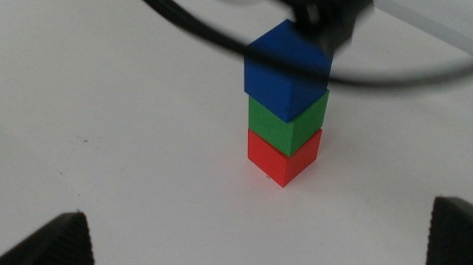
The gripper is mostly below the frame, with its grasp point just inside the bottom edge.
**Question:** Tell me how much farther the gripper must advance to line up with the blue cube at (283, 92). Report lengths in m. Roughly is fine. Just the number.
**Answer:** 0.24

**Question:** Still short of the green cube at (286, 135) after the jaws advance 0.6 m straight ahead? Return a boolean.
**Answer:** False

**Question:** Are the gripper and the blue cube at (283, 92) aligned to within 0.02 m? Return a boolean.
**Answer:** False

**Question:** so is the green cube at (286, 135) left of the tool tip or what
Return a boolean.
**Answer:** False

